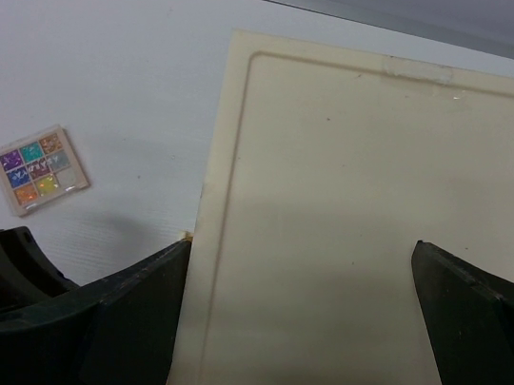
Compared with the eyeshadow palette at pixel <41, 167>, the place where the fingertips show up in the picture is lower.
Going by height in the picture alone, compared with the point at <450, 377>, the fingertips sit higher.
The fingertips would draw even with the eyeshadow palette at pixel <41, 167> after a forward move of 0.176 metres.
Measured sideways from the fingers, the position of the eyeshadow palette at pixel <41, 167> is 0.256 metres to the left.
